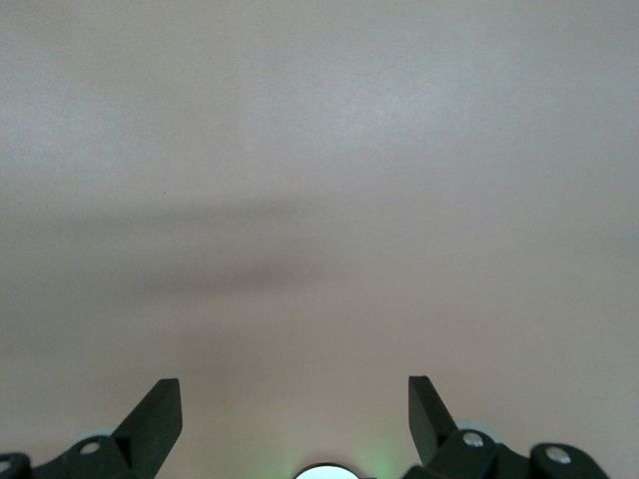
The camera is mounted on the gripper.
Q1. Pixel (508, 379) and pixel (486, 157): which of them is farther from the lens?
A1. pixel (508, 379)

Q2. Estimate the real-world distance between pixel (486, 157) and pixel (469, 123). Report lengths in m.
A2. 0.057

Q3. Find the distance between pixel (469, 123) and the camera. Report lengths in m.
A3. 0.564

Q4. Tell me how far into the scene pixel (547, 45) sits, measured from the camera. Report lengths in m.
A4. 0.540

